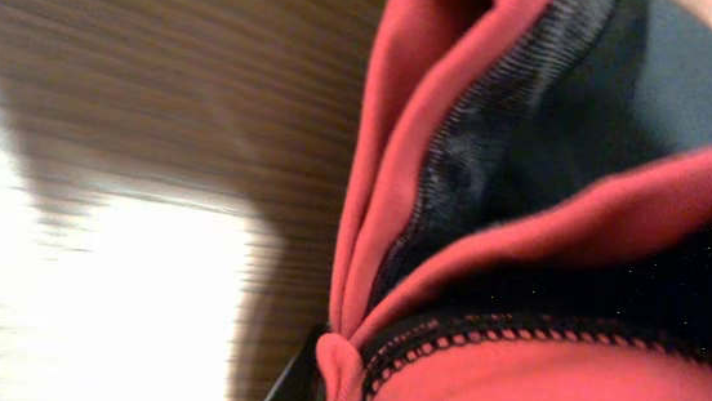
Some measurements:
Prompt: ok so the surface at (22, 39) and the surface at (143, 209), which one is further away from the camera in this shot
A) the surface at (143, 209)
B) the surface at (22, 39)
Response: A

Prompt: Could you work out the distance between the surface at (216, 361) and the surface at (311, 120)?
A) 2.1cm
B) 7.7cm
C) 4.1cm
D) 1.1cm
Response: B

Prompt: Between the surface at (216, 361) and the surface at (41, 310), what's closest to the camera?
A) the surface at (216, 361)
B) the surface at (41, 310)
Response: B

Prompt: Q: distance between the surface at (22, 39) and the surface at (41, 310)?
A) 6.1cm
B) 4.2cm
Response: A

Prompt: distance from camera to the surface at (311, 120)?
A) 19.3cm
B) 10.4cm
Response: B

Prompt: What is the depth value of the surface at (297, 84)?
A) 9.8cm
B) 14.5cm
Response: A

